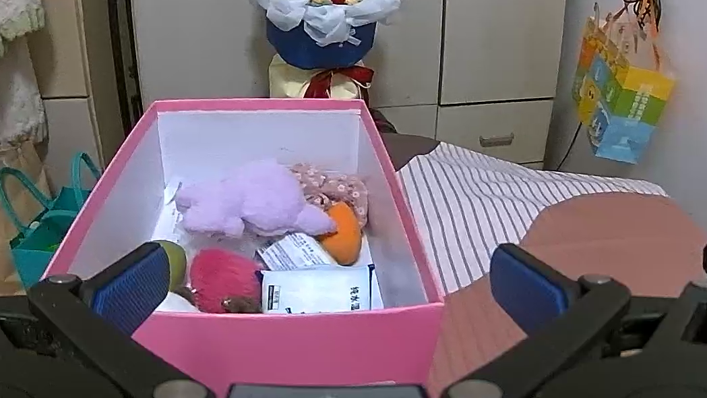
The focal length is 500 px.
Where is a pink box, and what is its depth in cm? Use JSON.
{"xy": [182, 141], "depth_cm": 47.3}
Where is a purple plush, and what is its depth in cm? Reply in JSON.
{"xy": [260, 196], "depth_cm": 37.9}
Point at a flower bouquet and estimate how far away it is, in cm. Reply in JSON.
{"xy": [324, 1], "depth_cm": 80.3}
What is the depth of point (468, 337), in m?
0.332
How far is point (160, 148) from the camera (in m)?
0.474
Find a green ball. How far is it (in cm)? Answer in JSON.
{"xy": [182, 269], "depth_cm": 36.1}
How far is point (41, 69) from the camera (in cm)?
113.3
